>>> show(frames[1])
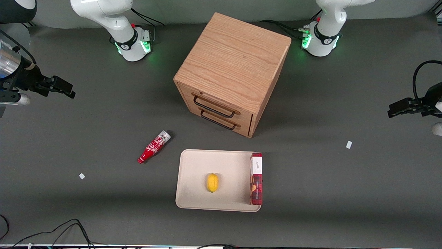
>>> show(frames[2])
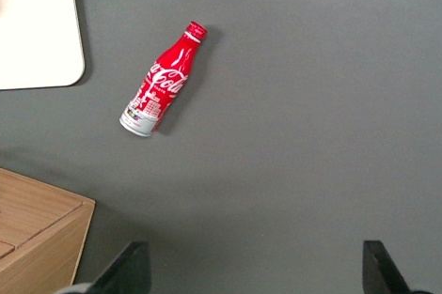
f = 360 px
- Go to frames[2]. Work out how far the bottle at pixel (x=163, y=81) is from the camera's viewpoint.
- Roughly 52.1 centimeters.
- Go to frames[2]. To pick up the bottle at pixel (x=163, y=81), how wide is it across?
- Roughly 5.3 centimeters.
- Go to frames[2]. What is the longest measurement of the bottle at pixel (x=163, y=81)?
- Roughly 18.9 centimeters.
